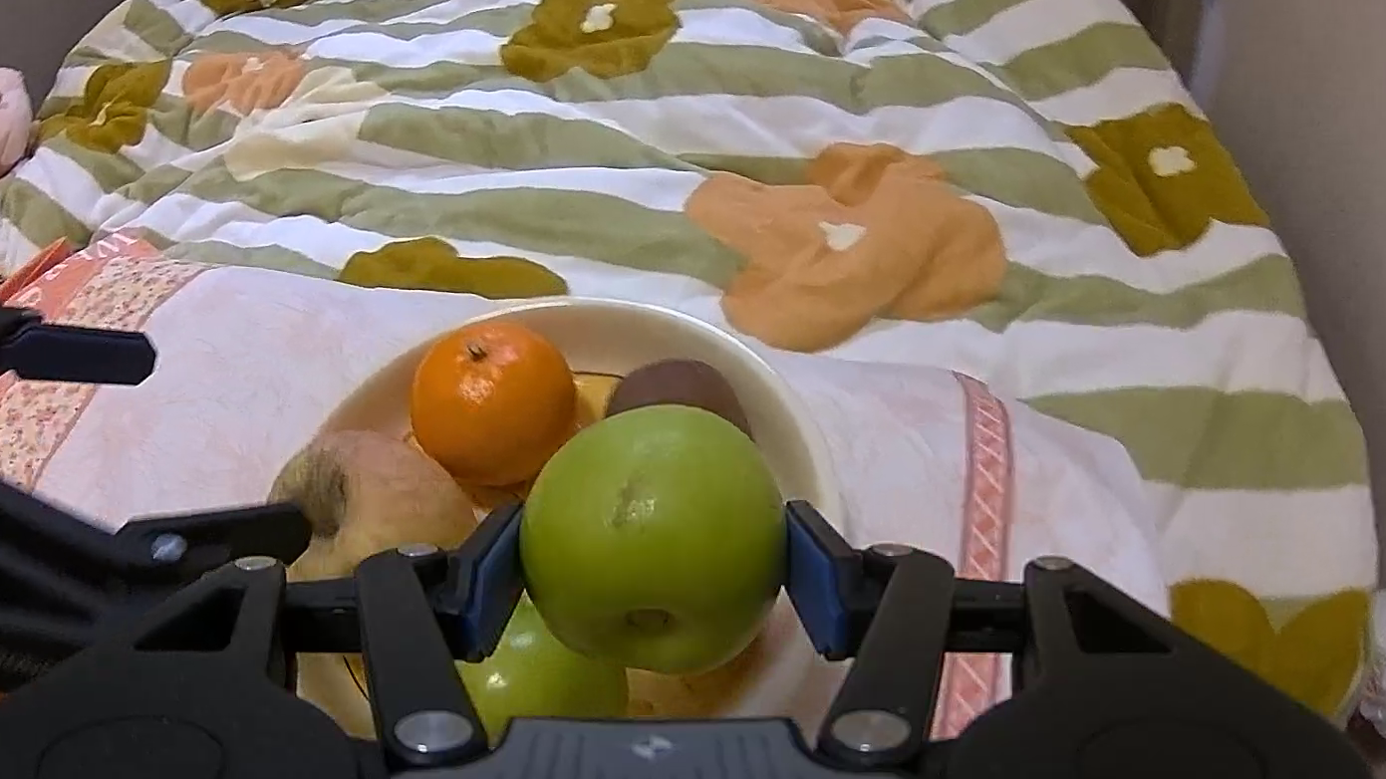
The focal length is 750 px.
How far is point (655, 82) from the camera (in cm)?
77.3
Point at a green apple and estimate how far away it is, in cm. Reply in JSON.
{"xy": [651, 525], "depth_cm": 11.4}
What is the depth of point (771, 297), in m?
0.585
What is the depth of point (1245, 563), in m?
0.352
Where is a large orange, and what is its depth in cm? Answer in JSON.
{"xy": [490, 389], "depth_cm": 24.9}
